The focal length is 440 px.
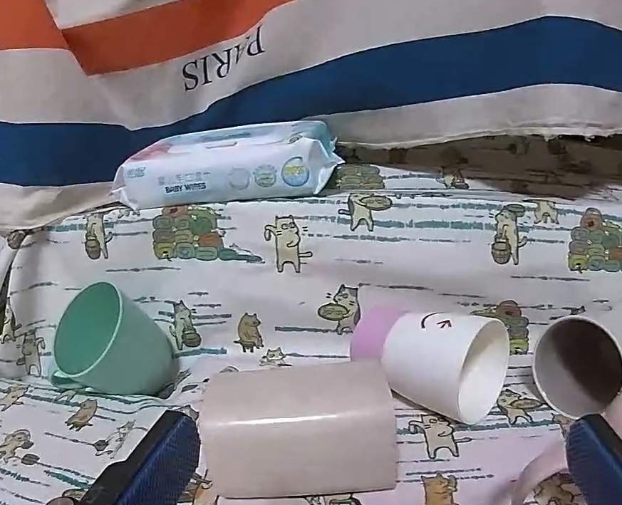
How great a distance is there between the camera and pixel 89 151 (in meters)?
0.421

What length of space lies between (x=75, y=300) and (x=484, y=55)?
44.5 centimetres

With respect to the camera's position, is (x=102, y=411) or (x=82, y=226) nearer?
(x=102, y=411)

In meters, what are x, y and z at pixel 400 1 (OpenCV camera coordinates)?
(0.077, -0.247, 0.371)

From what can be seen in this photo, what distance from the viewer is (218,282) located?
40.0 cm

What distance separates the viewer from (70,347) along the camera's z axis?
35.6 centimetres

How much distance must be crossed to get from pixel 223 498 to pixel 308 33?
16.26 inches

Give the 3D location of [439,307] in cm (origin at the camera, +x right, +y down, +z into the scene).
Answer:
(11.8, 5.0, 38.7)

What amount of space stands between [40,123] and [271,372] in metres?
0.351

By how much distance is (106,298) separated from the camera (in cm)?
37.1

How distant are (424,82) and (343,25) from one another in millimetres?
100

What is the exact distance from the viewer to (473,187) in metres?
0.443

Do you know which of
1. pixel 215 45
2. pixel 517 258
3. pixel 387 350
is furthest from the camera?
pixel 215 45

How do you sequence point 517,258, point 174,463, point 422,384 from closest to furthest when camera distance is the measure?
point 174,463, point 422,384, point 517,258

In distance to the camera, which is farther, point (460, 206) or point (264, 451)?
point (460, 206)

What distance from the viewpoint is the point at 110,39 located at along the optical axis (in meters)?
0.398

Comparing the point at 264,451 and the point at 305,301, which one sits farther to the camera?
the point at 305,301

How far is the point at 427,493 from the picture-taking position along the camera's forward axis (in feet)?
0.726

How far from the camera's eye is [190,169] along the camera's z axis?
0.380 meters

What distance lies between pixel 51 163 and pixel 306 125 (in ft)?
0.885

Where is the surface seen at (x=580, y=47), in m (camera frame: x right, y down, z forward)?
(0.227, -0.189, 0.302)

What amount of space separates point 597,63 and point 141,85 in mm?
462

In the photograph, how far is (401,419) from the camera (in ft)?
0.981
